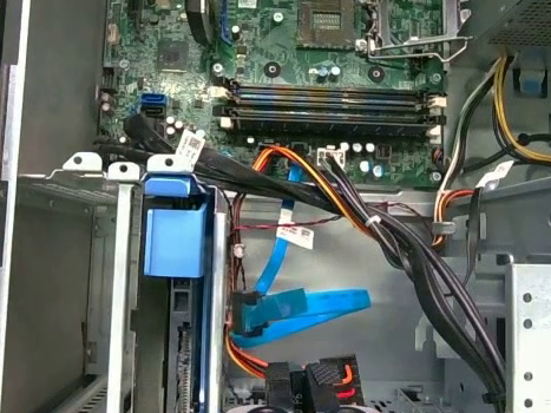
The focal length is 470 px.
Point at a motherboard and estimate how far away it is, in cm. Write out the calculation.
Pixel: (241, 15)
Edge pixels: (105, 47), (439, 52)
Span in pixels = sqrt((439 - 105)**2 + (52 - 47)**2) = 334 px
Actual span ~ 23.7 cm
Depth = focal length * actual span / span in pixels = 470 * 23.7 / 334 = 33.4 cm
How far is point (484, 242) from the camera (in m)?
0.273
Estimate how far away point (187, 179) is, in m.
0.186
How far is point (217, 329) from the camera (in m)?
0.192
